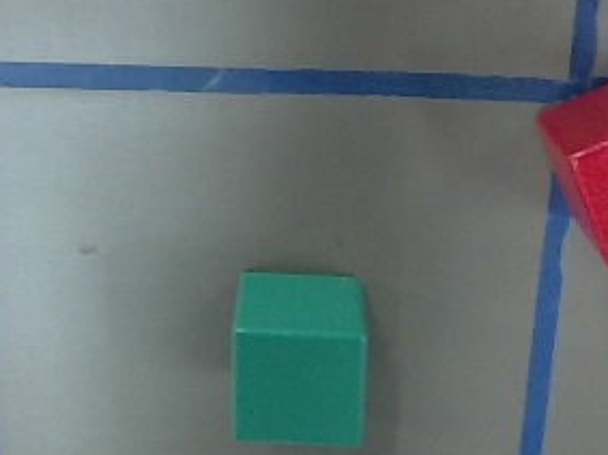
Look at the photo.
Operator: farther from camera: the spot at x=74, y=447 or the spot at x=490, y=110?
Robot: the spot at x=74, y=447
Operator: How far from the spot at x=381, y=159 is the spot at x=203, y=438?
Robot: 0.150 meters
Operator: Estimate the distance between the camera and the spot at x=162, y=297.
Robot: 0.415 meters
Operator: In three-dimensional space, how far apart are the spot at x=162, y=297 and the spot at x=344, y=318?
Robot: 0.084 meters
